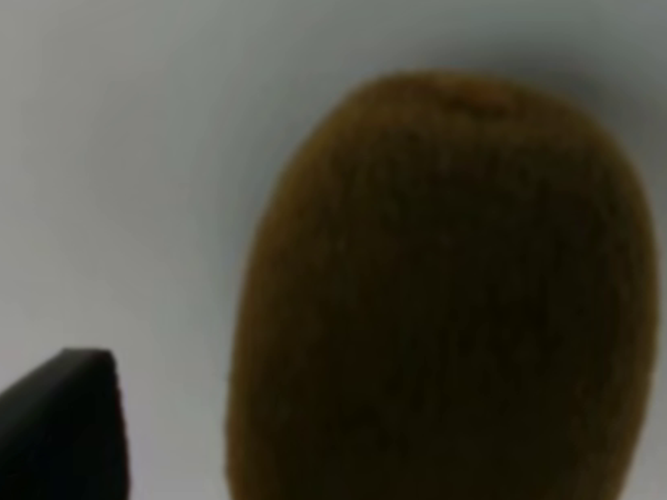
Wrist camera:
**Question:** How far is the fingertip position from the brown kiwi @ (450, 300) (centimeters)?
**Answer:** 1.3 cm

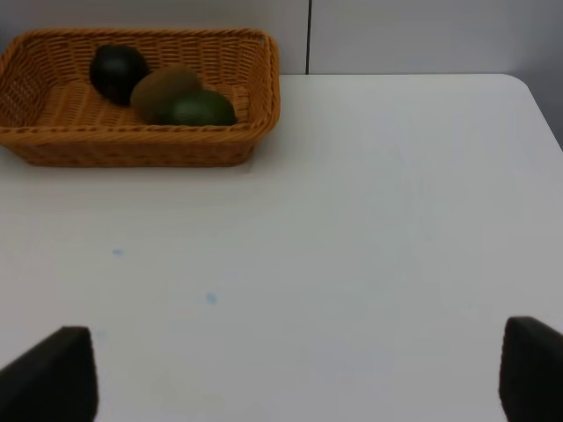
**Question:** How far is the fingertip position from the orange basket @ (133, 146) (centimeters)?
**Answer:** 42.9 cm

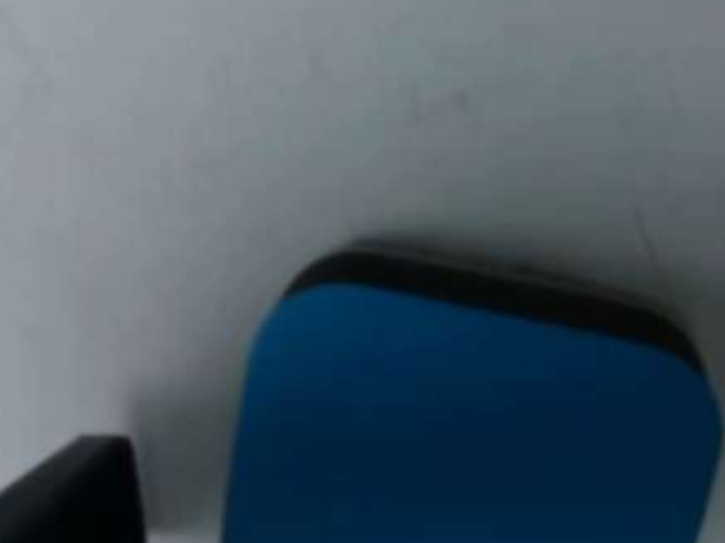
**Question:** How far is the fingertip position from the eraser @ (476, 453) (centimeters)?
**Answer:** 0.9 cm

